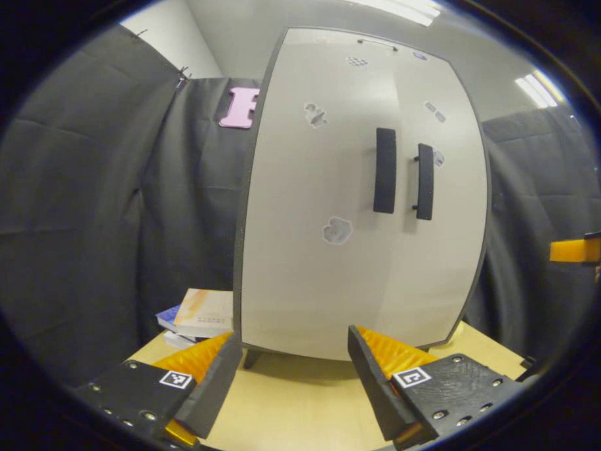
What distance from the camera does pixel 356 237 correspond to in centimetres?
31.9

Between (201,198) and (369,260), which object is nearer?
(369,260)

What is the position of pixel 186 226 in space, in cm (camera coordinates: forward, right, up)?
(87.3, -52.9, -0.6)

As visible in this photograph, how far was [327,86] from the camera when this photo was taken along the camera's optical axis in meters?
0.309

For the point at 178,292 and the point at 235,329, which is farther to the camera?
the point at 178,292

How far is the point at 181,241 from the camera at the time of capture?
0.865 meters

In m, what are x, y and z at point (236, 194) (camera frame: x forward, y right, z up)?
(0.928, -0.295, 0.163)

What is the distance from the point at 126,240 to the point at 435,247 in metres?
1.093

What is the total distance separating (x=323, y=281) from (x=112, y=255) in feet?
2.890

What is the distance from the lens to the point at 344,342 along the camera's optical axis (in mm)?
325

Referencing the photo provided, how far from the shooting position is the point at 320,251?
0.325 meters

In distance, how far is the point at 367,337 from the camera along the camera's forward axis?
119 millimetres

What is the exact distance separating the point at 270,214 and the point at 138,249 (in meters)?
0.893

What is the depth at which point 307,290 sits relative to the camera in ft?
1.082

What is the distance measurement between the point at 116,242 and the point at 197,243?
39.6 centimetres

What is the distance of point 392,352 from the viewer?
94 mm

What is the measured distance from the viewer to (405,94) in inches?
11.92

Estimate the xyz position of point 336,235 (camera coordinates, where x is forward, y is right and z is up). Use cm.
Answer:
(32.1, 5.7, -1.7)

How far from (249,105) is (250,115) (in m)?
0.080

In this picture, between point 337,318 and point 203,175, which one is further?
point 203,175

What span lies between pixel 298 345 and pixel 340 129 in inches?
17.43
